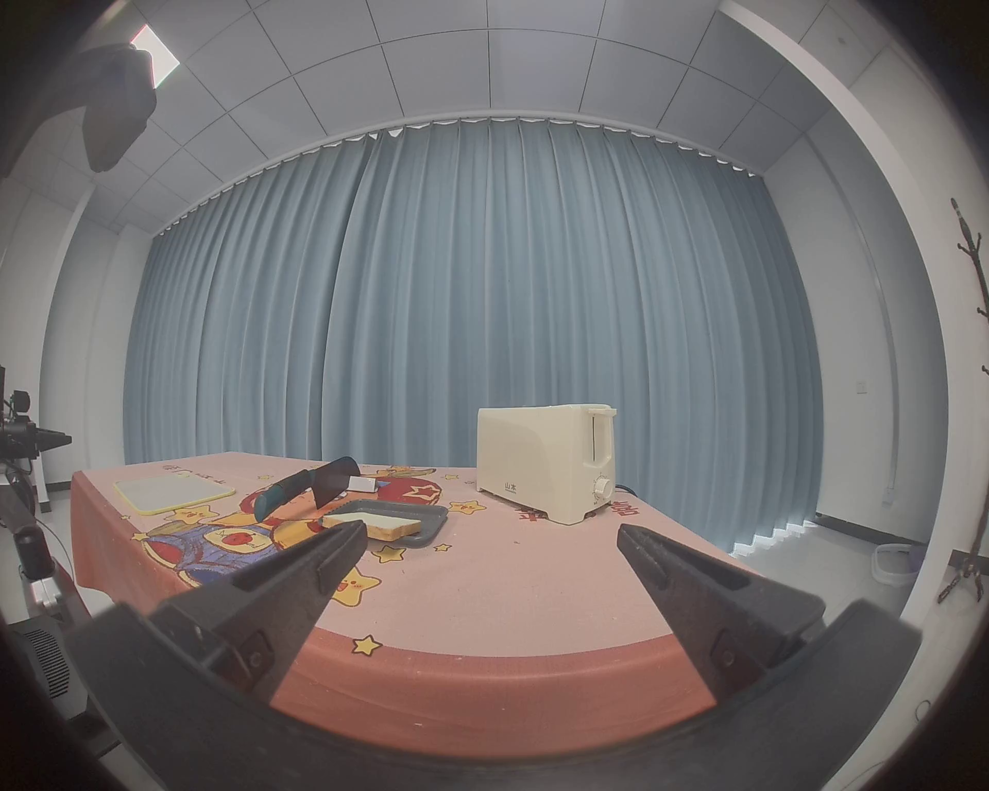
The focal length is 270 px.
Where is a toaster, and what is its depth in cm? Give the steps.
Position in the image: (547, 460)
Edge pixels: (544, 511), (547, 406)
Size in pixels = sqrt((547 - 544)**2 + (511 - 406)**2) = 105 px
Actual size ~ 15.0 cm
Depth = focal length * actual size / size in pixels = 270 * 15.0 / 105 = 38.6 cm
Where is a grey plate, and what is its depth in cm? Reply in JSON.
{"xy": [430, 515], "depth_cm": 36.0}
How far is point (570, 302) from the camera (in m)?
1.23
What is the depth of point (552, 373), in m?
1.22
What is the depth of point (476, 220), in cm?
126.9
